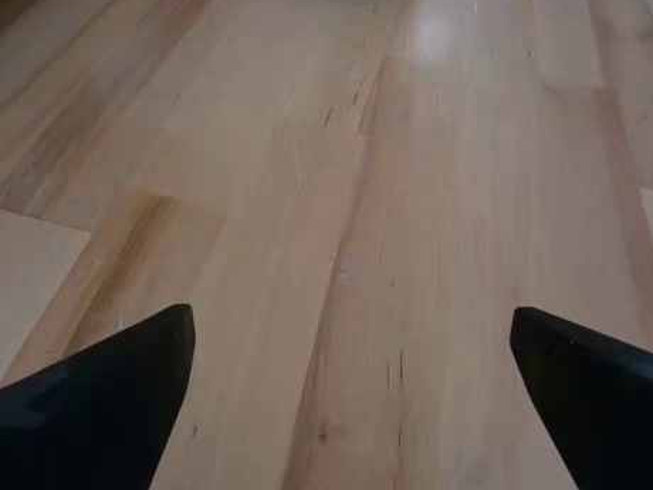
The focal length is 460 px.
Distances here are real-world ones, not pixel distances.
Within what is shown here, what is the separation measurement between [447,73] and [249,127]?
125 millimetres

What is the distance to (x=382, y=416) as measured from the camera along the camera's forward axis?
153 mm

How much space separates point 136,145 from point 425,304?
0.473ft

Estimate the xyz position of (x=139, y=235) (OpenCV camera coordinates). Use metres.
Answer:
(-0.074, -0.004, 0.181)

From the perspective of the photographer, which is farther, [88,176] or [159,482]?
[88,176]

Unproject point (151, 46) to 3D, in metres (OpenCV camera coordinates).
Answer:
(-0.095, -0.108, 0.248)

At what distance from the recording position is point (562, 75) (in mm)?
283

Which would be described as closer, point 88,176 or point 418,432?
point 418,432

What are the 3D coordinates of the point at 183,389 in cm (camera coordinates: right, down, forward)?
(-3.1, 3.1, 9.9)

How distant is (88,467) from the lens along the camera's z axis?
2.50 inches

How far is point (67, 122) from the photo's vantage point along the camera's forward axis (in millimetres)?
209

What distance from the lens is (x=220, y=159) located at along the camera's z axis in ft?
0.683

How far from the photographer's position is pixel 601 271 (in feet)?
0.654

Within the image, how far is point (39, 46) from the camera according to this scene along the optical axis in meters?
0.237

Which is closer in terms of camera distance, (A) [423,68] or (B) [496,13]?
(A) [423,68]

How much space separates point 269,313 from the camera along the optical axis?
169 millimetres

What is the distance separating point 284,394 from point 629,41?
33.7cm

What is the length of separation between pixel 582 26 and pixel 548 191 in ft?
0.577

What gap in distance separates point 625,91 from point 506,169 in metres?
0.122

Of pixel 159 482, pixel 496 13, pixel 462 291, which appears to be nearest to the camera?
pixel 159 482

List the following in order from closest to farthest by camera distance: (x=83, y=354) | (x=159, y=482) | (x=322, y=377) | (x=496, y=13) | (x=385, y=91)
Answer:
(x=83, y=354), (x=159, y=482), (x=322, y=377), (x=385, y=91), (x=496, y=13)

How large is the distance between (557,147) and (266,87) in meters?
0.157

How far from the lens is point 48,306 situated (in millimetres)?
159
